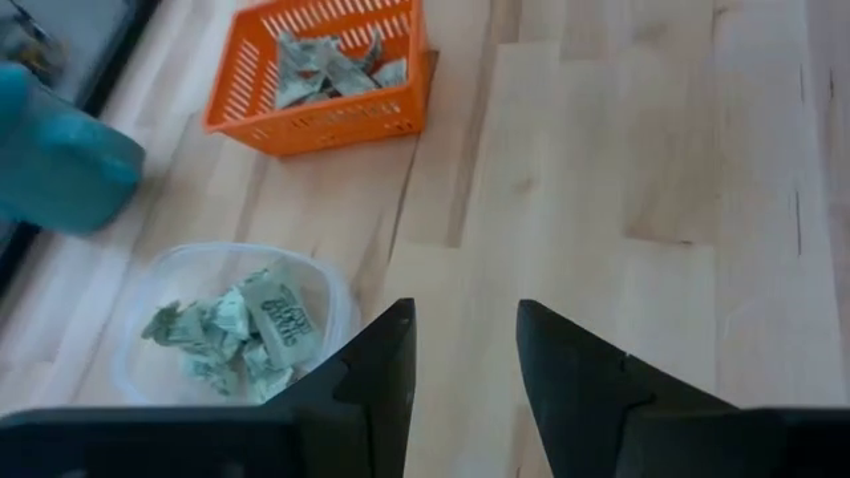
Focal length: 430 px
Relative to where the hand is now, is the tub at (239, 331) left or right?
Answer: left
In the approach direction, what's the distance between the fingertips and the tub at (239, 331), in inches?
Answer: 4.8 inches
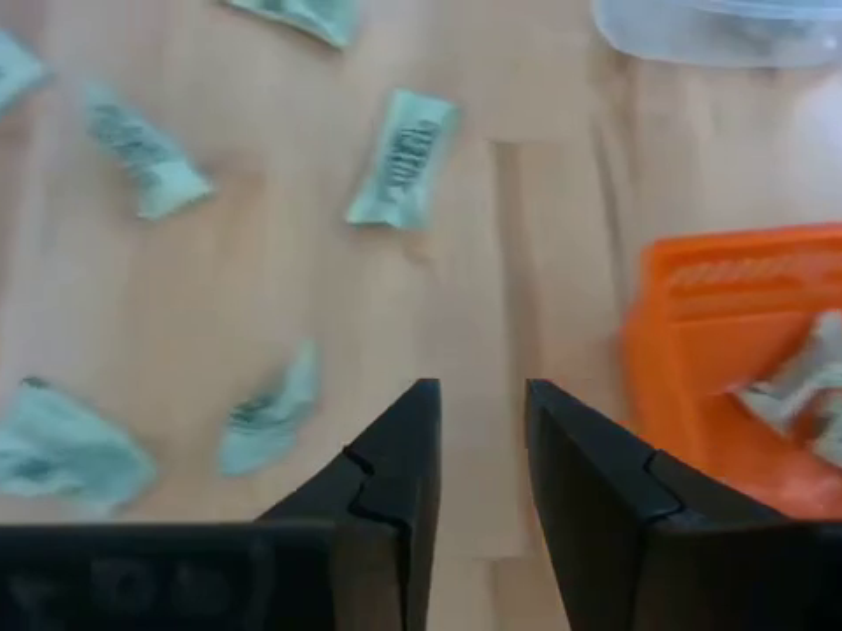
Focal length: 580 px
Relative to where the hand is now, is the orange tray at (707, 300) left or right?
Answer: right
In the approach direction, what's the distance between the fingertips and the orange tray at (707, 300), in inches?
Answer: 3.5 inches
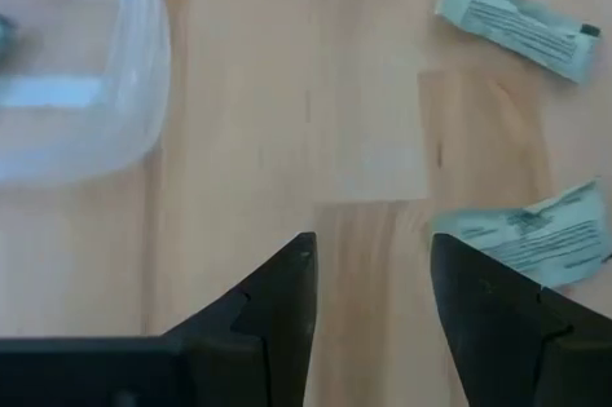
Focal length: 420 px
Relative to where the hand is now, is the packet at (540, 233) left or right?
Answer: right
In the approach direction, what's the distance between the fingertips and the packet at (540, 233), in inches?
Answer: 1.2 inches
